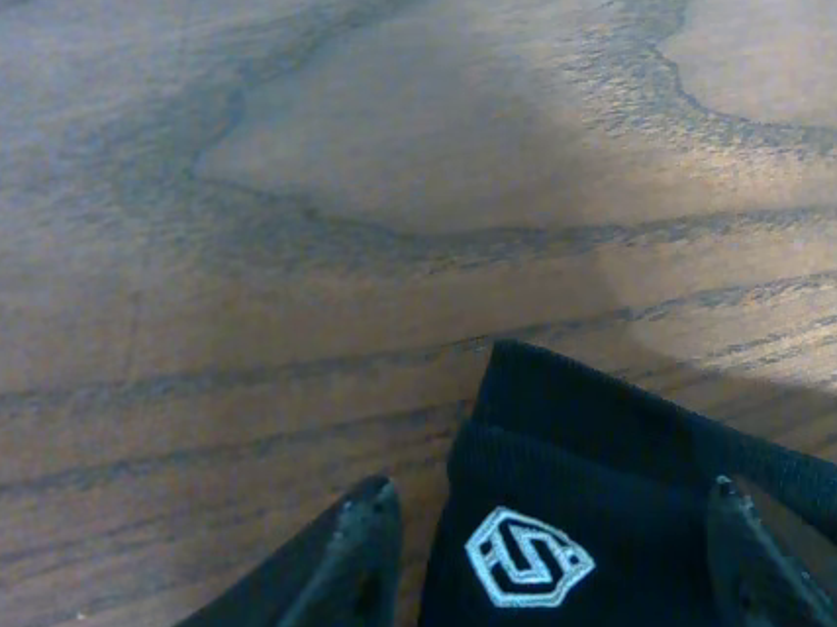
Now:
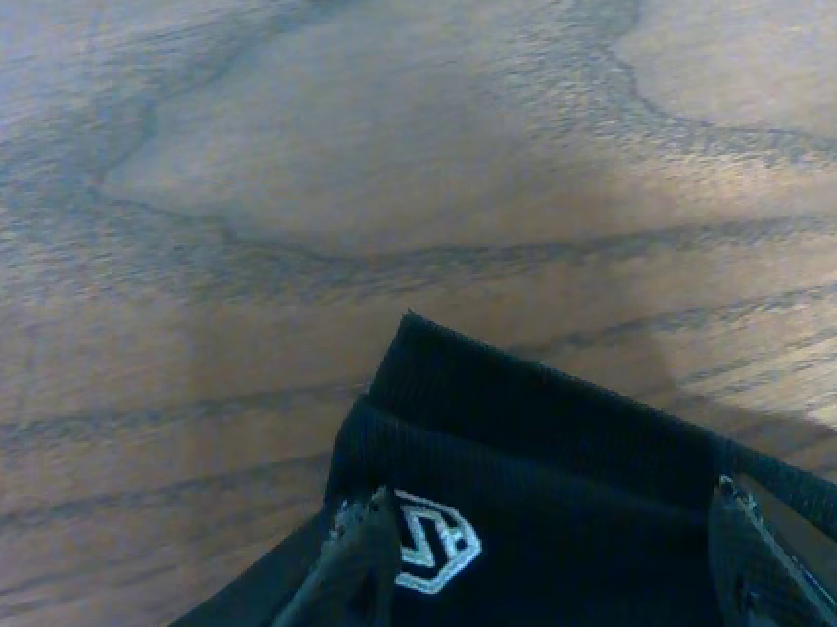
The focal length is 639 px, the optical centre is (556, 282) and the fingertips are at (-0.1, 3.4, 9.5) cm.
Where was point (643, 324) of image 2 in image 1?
[687, 300]
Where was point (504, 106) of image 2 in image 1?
[562, 99]
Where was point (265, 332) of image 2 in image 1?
[347, 302]
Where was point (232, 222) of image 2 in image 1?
[315, 201]
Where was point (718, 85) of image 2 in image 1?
[755, 84]
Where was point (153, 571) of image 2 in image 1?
[248, 514]
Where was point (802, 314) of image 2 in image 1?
[828, 294]
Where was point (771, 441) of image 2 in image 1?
[798, 408]
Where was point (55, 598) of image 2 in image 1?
[163, 537]
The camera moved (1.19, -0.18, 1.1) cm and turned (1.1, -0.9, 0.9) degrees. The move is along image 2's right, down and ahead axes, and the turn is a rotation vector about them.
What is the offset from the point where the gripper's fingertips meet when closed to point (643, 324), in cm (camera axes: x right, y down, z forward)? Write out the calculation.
Same point in image 1: (687, 300)
Lens distortion: small
Without the rotation = (687, 300) rotated by (-1.1, 0.9, -0.9) degrees = (698, 310)
Shift in x = 698 - 643 = 55 px
Pixels from centre = 698 - 556 = 142 px
Depth = (focal length · move right - pixels from centre · move ahead) / shift = (639 · 1.19 - 142 · 1.1) / 55 = (760.41 - 156.2) / 55 = 604.21 / 55 = 11.0 cm
Right of the camera = (x - centre x) · depth / focal length = (643 - 556) · 11.0 / 639 = 1.5 cm
Down from the camera = (y - centre y) · depth / focal length = (324 - 282) · 11.0 / 639 = 0.7 cm
Offset = (right, down, depth) - fingertips = (1.5, 0.7, 11.0) - (-0.1, 3.4, 9.5) = (1.6, -2.7, 1.5) cm
Would the fingertips close on that exact spot? no
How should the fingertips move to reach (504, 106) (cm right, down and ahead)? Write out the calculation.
Same point in image 1: (562, 99)
Lens distortion: small
Without the rotation = (562, 99) rotated by (-1.1, 0.9, -0.9) degrees = (569, 112)
Shift in x = 569 - 504 = 65 px
Pixels from centre = 569 - 556 = 13 px
Depth = (focal length · move right - pixels from centre · move ahead) / shift = (639 · 1.19 - 13 · 1.1) / 65 = (760.41 - 14.3) / 65 = 746.11 / 65 = 11.5 cm
Right of the camera = (x - centre x) · depth / focal length = (504 - 556) · 11.5 / 639 = -0.9 cm
Down from the camera = (y - centre y) · depth / focal length = (106 - 282) · 11.5 / 639 = -3.2 cm
Offset = (right, down, depth) - fingertips = (-0.9, -3.2, 11.5) - (-0.1, 3.4, 9.5) = (-0.8, -6.6, 2.0) cm
Would the fingertips close on that exact spot? no
